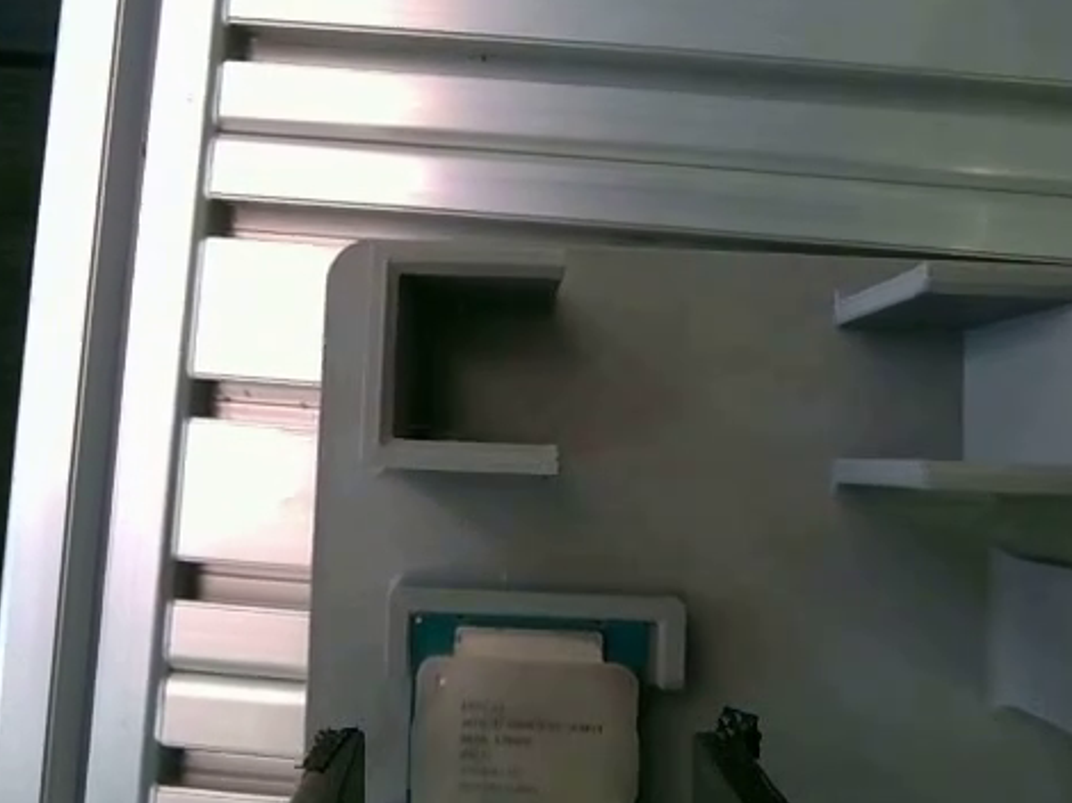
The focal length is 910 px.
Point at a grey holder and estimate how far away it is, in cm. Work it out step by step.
Location: (1036, 329)
Opposite edges: (976, 491), (979, 265)
Span in the image = √((979 − 976)² + (491 − 265)²) = 226 px
Real span ≈ 3.8 cm
Depth = focal length × real span / span in the image = 910 × 3.8 / 226 = 15.3 cm
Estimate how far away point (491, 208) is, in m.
0.199
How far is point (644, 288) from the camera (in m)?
0.191
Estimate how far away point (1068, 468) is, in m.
0.149
